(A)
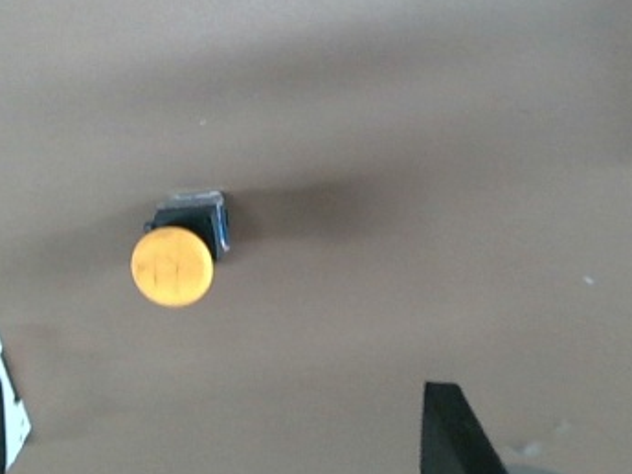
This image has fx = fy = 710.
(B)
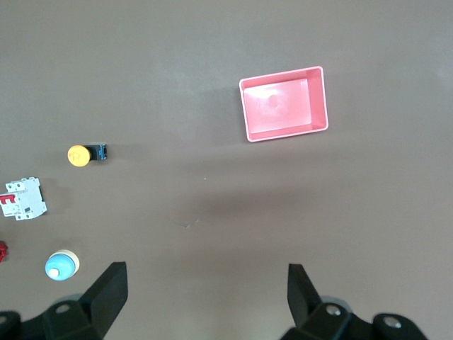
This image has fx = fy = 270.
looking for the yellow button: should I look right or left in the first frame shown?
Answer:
left
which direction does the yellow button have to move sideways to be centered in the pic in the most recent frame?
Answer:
right
